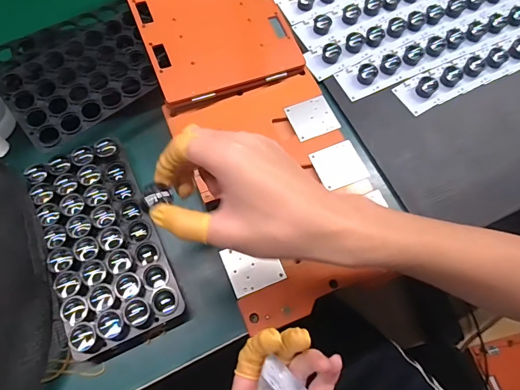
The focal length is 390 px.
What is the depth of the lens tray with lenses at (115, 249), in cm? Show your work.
Edges: (61, 155), (135, 345)
Actual size ~ 19.3 cm
Size in pixels = sqrt((135 - 61)**2 + (345 - 155)**2) = 204 px
Depth = focal length * actual size / size in pixels = 390 * 19.3 / 204 = 36.9 cm
